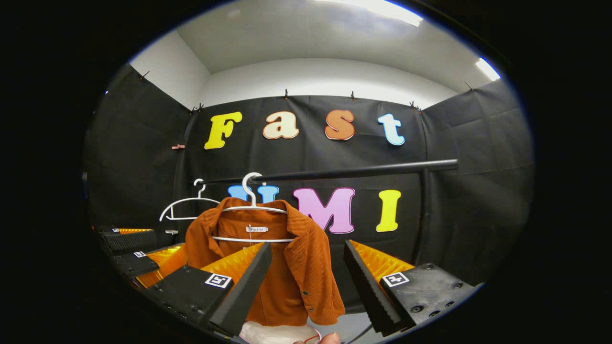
**Question:** What's the depth of the point at column 212, row 244 in this frame? Answer in mm. Format: JSON
**Answer:** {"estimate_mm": 270}

**Question:** What's the depth of the point at column 203, row 178 in this frame? Answer in mm. Format: JSON
**Answer:** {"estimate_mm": 876}

**Question:** What's the depth of the rust-orange corduroy shirt at column 296, row 267 in this frame? Answer in mm. Format: JSON
**Answer:** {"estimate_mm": 358}

**Question:** What's the depth of the black rail at column 358, row 171 in this frame? Answer in mm. Format: JSON
**Answer:** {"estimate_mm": 238}

**Question:** What's the depth of the point at column 213, row 159 in this frame? Answer in mm. Format: JSON
**Answer:** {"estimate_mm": 907}

**Question:** What's the depth of the point at column 307, row 63 in this frame? Answer in mm. Format: JSON
**Answer:** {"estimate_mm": 1500}

**Question:** Which is nearer to the camera, would you say: the point at column 224, row 144 or the point at column 213, row 103? Format: JSON
**Answer:** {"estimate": "point at column 224, row 144"}

**Question:** Depth reading at the point at column 305, row 272? Answer in mm. Format: JSON
**Answer:** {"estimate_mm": 362}

